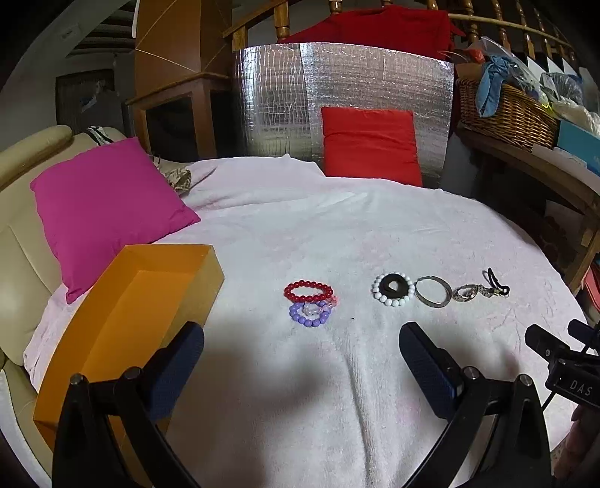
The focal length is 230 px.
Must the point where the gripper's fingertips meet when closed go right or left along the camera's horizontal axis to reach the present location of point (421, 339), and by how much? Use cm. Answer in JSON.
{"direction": "right", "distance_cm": 5.3}

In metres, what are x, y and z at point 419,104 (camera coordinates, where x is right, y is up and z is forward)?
(0.534, 0.684, 0.759)

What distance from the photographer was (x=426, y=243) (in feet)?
1.336

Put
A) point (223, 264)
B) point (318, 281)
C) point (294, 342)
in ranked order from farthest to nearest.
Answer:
1. point (223, 264)
2. point (318, 281)
3. point (294, 342)

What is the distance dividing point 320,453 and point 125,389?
18.8cm

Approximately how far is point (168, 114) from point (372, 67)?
0.906m

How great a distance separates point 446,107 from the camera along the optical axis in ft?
2.372

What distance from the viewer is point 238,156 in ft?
3.461

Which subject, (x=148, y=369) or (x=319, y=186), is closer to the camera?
(x=148, y=369)

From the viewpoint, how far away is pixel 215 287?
1.012 ft

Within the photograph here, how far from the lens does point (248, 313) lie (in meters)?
0.293

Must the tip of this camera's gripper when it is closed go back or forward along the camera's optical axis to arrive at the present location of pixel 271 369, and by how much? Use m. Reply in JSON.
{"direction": "forward", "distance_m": 0.099}

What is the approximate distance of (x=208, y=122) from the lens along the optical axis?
774 mm

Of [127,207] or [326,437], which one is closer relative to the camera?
[326,437]

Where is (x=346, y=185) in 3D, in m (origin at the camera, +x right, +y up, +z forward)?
(0.141, 0.216, 0.655)

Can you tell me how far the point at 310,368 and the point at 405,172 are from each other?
81.5cm

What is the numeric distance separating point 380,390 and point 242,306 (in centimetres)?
20.5

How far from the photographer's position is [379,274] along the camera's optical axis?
0.344m

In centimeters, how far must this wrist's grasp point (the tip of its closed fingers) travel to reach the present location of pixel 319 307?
17.5

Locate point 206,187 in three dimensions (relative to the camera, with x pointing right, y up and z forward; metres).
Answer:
(-0.275, 0.209, 0.617)

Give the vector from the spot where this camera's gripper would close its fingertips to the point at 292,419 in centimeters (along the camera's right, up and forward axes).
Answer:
(-0.6, -12.2, 5.4)

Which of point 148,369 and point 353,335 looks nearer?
point 148,369

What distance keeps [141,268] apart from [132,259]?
1.07 inches

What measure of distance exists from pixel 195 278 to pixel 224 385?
12.9cm

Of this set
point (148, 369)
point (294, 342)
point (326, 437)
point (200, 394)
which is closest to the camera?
point (148, 369)

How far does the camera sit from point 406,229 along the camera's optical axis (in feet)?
1.471

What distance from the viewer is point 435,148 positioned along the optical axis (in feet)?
2.835
